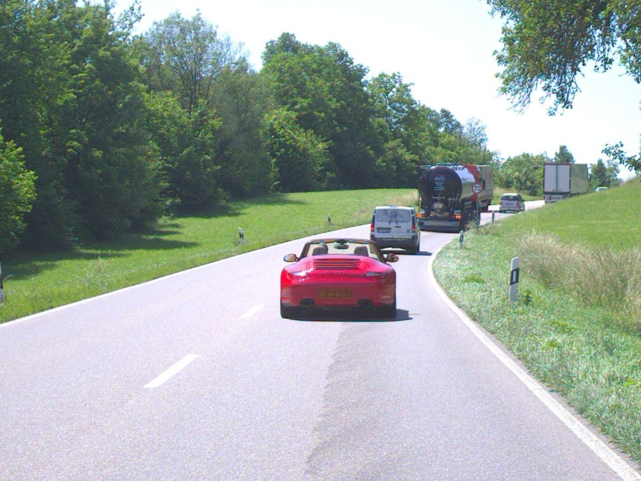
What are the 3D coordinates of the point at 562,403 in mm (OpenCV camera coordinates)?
(2057, 1374, 14976)

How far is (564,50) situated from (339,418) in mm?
15922

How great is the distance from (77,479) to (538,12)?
21.5 metres

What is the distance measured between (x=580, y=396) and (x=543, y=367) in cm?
332

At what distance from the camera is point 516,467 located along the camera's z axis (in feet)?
36.2

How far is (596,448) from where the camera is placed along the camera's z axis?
39.1 feet

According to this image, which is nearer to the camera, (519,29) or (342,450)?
(342,450)

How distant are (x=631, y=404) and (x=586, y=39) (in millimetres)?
15963

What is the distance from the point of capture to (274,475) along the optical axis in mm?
10705

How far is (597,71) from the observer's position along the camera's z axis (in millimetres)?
31396

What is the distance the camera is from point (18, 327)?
2608 cm

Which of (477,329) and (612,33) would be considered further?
(612,33)

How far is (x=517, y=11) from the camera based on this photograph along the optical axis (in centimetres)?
2915

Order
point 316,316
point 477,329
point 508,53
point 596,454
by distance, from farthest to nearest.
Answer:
point 508,53
point 316,316
point 477,329
point 596,454

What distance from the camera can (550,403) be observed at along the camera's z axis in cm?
1497

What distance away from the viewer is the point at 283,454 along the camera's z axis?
11731 millimetres

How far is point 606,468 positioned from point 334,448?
1.94 m

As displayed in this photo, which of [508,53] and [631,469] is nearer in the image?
[631,469]

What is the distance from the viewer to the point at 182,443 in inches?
486

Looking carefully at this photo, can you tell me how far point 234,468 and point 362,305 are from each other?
1555cm

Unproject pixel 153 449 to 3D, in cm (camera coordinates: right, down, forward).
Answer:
(-113, 141, 1207)

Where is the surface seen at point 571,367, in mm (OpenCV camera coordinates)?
(2371, 1187, 16653)

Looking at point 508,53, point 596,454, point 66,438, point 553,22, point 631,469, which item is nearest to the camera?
point 631,469
